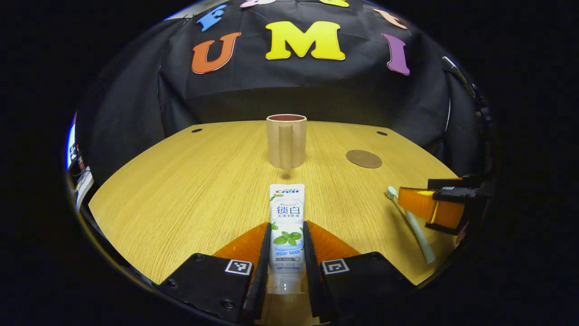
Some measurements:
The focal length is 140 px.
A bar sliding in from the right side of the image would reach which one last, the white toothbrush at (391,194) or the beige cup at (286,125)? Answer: the beige cup
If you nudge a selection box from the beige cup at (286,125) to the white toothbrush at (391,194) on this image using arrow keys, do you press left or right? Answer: right
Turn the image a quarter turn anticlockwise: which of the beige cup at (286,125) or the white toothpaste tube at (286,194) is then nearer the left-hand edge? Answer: the beige cup
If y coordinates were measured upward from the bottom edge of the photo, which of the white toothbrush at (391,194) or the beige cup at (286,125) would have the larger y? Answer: the beige cup
